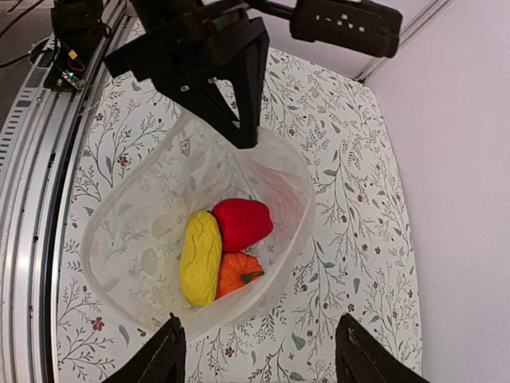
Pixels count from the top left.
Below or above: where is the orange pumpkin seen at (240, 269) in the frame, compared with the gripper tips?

In the frame, the orange pumpkin seen at (240, 269) is above the gripper tips.

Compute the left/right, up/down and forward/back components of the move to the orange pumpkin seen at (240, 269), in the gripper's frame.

Move the gripper 2 cm to the left, 15 cm down and 20 cm forward.

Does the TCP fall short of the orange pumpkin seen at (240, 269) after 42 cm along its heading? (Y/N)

N

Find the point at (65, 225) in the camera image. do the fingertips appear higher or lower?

The fingertips are lower in the camera image.

